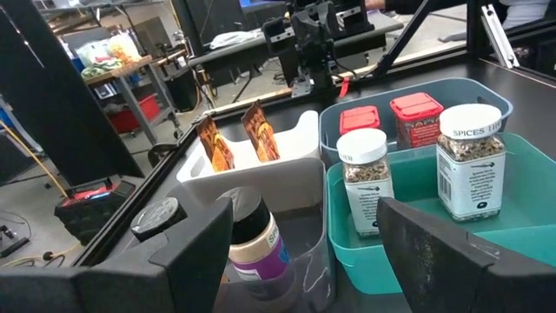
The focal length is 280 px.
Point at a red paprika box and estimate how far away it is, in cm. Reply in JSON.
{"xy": [360, 117], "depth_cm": 35.7}
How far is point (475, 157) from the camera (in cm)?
23.9
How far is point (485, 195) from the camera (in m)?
0.258
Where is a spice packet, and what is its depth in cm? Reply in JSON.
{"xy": [259, 130], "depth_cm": 39.4}
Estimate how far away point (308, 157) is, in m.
0.321
